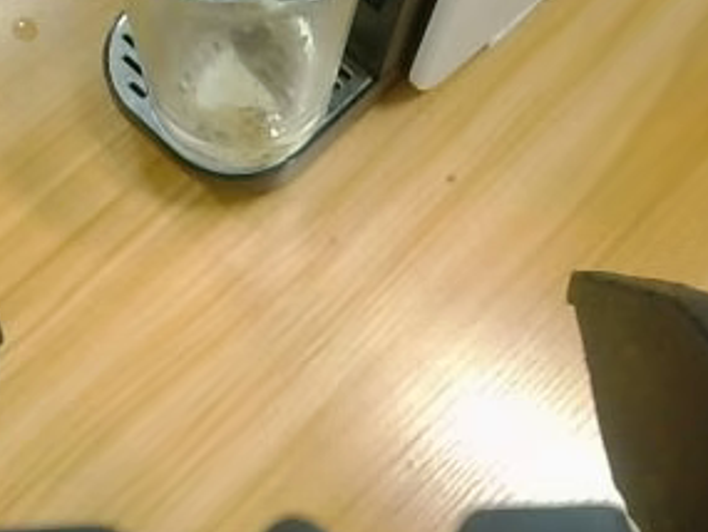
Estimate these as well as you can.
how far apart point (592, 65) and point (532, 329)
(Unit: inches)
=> 4.8
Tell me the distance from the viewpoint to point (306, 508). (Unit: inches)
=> 9.9
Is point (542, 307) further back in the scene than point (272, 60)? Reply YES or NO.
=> YES
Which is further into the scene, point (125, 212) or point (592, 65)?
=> point (592, 65)
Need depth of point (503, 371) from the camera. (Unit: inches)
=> 11.1
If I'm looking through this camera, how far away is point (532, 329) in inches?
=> 11.5
